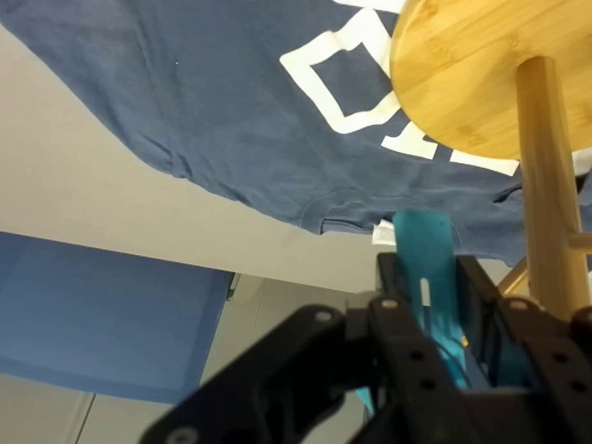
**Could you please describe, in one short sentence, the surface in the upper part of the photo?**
It is a plain, pale, off-white surface, like a tabletop.

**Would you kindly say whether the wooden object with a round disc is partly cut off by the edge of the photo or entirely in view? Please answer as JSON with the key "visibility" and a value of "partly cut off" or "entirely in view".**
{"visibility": "partly cut off"}

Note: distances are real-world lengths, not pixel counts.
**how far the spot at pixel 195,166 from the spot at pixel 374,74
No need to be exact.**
20 centimeters

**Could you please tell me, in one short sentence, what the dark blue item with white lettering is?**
It is a piece of fabric clothing that looks like a T-shirt.

